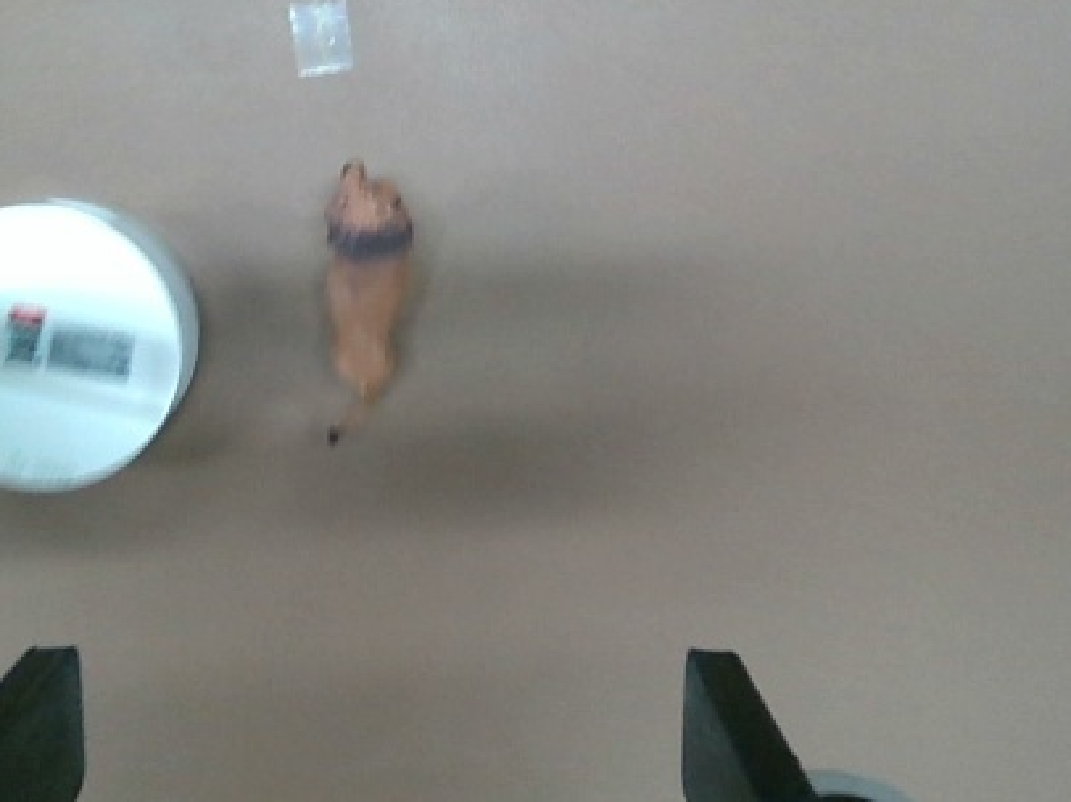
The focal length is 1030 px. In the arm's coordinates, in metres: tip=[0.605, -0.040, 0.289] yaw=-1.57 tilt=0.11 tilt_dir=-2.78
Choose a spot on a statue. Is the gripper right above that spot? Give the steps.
Statue: pixel (370, 283)
Spot straight below the gripper: (401, 300)
Error right in the picture ≈ -0.011 m
Error up in the picture ≈ 0.018 m
Picture right, in the arm's axes = (cos(yaw), sin(yaw)) = (cos(-1.57), sin(-1.57)) = (0.001, -1.000)
Picture up, in the arm's axes = (-sin(yaw), cos(yaw)) = (1.000, 0.001)
Move = error right * picture right + error up * picture up = -0.011 * (0.001, -1.000) + 0.018 * (1.000, 0.001) = (0.018, 0.011) m
Goal = tip + move = (0.605, -0.040) + (0.018, 0.011) = (0.623, -0.029) m
Length of the move = sqrt(0.018^2 + 0.011^2) = 0.021 m
Lined up (within 0.02 m)? 0.021 >= 0.02, so no
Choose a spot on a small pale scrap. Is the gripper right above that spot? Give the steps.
Small pale scrap: pixel (320, 38)
Spot straight below the gripper: (401, 300)
Error right in the picture ≈ -0.032 m
Error up in the picture ≈ 0.114 m
Picture right, in the arm's axes = (cos(yaw), sin(yaw)) = (cos(-1.57), sin(-1.57)) = (0.001, -1.000)
Picture up, in the arm's axes = (-sin(yaw), cos(yaw)) = (1.000, 0.001)
Move = error right * picture right + error up * picture up = -0.032 * (0.001, -1.000) + 0.114 * (1.000, 0.001) = (0.114, 0.032) m
Goal = tip + move = (0.605, -0.040) + (0.114, 0.032) = (0.719, -0.008) m
Length of the move = sqrt(0.114^2 + 0.032^2) = 0.118 m
Lined up (within 0.02 m)? 0.118 >= 0.02, so no
